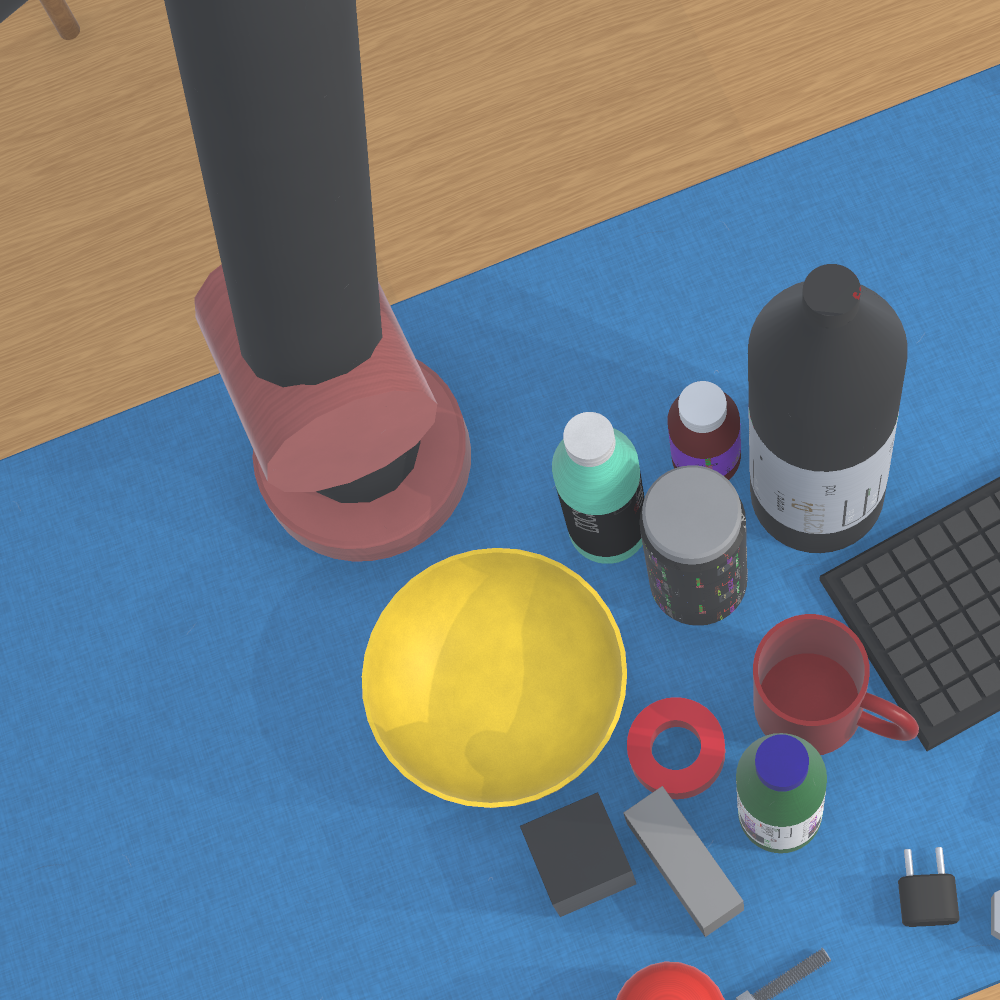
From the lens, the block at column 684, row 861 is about 1.3 metres away.
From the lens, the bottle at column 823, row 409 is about 1.1 metres away.
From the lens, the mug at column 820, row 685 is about 1.3 metres away.
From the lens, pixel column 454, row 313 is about 1.5 metres away.
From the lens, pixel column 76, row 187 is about 2.6 metres away.
